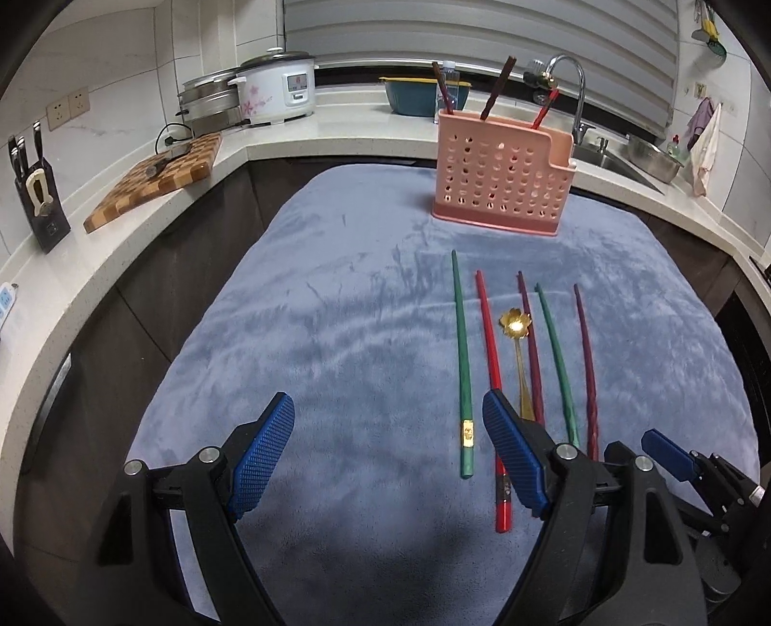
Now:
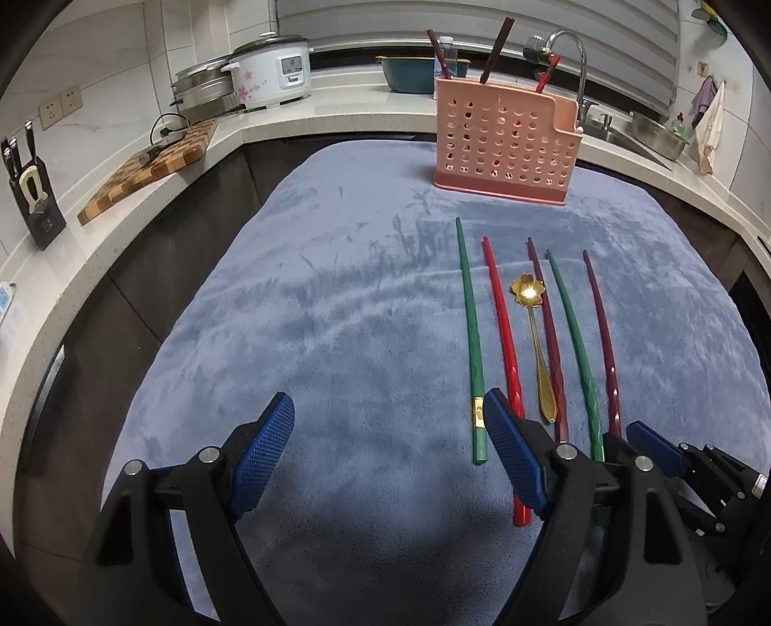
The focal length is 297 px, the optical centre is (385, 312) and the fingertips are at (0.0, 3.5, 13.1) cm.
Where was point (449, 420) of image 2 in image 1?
[441, 440]
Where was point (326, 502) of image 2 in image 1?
[332, 509]
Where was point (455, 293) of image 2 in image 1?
[449, 324]
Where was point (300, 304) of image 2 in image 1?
[307, 331]
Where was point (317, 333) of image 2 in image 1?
[323, 360]
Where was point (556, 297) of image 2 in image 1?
[542, 329]
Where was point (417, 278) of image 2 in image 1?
[414, 309]
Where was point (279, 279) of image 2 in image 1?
[287, 305]
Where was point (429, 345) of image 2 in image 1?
[423, 372]
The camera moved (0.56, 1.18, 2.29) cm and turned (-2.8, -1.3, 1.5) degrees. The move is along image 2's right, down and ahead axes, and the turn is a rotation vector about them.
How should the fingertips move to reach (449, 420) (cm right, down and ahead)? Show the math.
Match in image 1: (441, 440)
Lens distortion: small
With the camera's turn undone = (441, 440) rotated by (2.8, 1.3, -1.5) degrees = (450, 422)
Parallax in y = 422 − 420 = 2 px, too small to triangulate
Estimated depth ≈ 15.9 cm
Right of the camera ≈ 3.7 cm
Down from the camera ≈ 6.2 cm
Offset = (right, down, depth) − fingertips = (3.7, 6.2, 15.9) − (0.0, 3.5, 13.1) = (3.7, 2.7, 2.8) cm
Is that point where the fingertips would close? no
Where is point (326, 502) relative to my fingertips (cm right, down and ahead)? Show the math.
Match in image 1: (332, 509)
Lens distortion: large, but it has little effect on this depth
With the camera's turn undone = (332, 509) rotated by (2.8, 1.3, -1.5) degrees = (345, 489)
Parallax in x = 345 − 326 = 19 px
Pixels from centre = 345 − 385 = -40 px
Depth = (focal length × move right − pixels from centre × move ahead) ÷ parallax = (297 × 0.56 − (-40) × 2.29) ÷ 19 = (166.32 − (-91.6)) ÷ 19 = 257.92 ÷ 19 = 13.6 cm
Right of the camera ≈ -3.2 cm
Down from the camera ≈ 10.4 cm
Offset = (right, down, depth) − fingertips = (-3.2, 10.4, 13.6) − (0.0, 3.5, 13.1) = (-3.2, 6.9, 0.5) cm
Is that point where the fingertips would close? no
